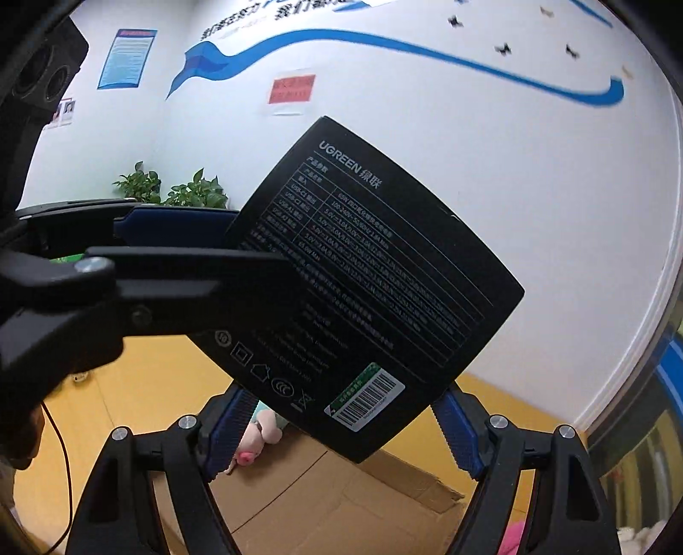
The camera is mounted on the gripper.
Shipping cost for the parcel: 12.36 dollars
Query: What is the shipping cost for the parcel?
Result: The shipping cost is 12.36 dollars.
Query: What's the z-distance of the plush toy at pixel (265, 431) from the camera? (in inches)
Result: roughly 15.0 inches
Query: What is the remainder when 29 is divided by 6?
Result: 5
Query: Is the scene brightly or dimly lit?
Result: Brightly lit, with a pale white wall.
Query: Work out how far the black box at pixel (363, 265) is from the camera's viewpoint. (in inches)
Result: roughly 3.4 inches
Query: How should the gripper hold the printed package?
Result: Firmly by its edges, without crushing it.
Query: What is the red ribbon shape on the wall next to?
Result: The ribbon shape is blue, not red.
